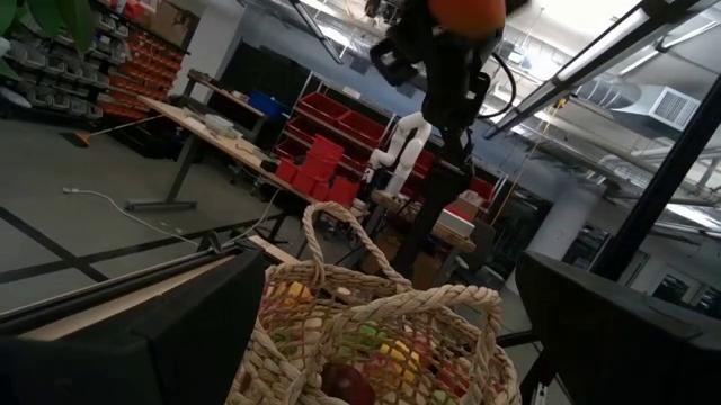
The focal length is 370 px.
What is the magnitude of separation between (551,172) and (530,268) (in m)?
5.151

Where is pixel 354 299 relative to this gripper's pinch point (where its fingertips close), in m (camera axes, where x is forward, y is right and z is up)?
(0.377, -0.022, -0.106)

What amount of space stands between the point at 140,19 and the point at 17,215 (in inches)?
94.16

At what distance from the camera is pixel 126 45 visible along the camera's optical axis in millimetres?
3515

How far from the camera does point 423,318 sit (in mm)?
461

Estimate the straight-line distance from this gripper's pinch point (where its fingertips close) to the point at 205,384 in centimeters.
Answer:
5.8

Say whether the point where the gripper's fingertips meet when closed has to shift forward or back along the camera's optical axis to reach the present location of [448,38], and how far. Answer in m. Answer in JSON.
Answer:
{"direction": "forward", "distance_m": 0.283}

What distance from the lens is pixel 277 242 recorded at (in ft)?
10.081

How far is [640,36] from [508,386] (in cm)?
208.0

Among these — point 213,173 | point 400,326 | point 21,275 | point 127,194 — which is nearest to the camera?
point 400,326

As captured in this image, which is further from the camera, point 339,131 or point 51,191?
point 339,131

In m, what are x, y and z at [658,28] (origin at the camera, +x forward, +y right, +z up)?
(1.611, 1.317, 0.795)

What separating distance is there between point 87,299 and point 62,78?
3812 millimetres

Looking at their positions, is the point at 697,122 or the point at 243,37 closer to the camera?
the point at 697,122

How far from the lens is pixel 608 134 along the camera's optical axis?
3.876 metres

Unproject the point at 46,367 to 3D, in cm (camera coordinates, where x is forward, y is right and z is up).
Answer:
(4.1, -3.6, -1.8)

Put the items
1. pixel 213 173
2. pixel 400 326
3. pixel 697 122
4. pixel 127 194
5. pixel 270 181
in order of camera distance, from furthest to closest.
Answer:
pixel 213 173 > pixel 127 194 > pixel 270 181 > pixel 697 122 > pixel 400 326

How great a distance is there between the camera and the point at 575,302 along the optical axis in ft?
0.267

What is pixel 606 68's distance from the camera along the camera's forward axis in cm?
222.9

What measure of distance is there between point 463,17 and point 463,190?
0.445m

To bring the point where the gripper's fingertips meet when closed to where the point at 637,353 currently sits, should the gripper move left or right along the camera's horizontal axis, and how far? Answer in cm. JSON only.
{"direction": "right", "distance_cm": 4.0}

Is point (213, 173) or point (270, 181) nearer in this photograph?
point (270, 181)

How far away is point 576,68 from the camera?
244.5 cm

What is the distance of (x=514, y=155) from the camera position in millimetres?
4706

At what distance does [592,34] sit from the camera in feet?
10.178

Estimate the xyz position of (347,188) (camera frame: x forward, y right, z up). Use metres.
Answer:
(2.407, -0.104, 0.119)

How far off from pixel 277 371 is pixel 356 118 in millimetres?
3439
